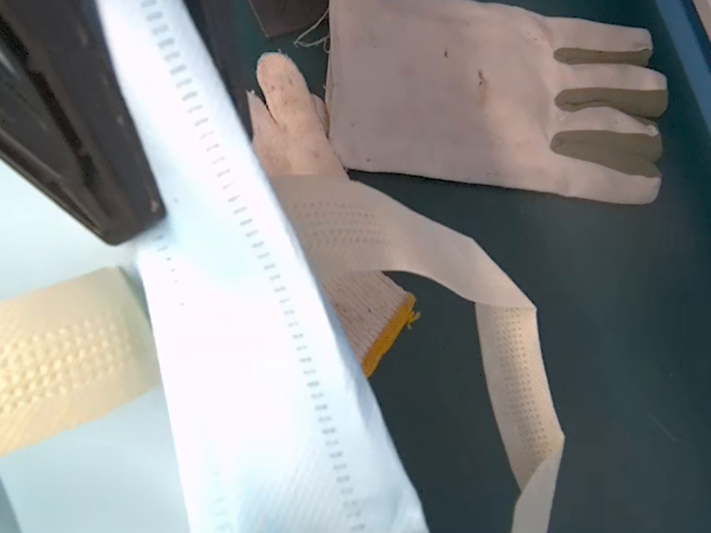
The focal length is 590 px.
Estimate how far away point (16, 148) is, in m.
0.106
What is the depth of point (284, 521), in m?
0.095
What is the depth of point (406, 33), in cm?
40.3
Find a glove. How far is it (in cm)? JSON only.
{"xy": [472, 92], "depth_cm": 40.3}
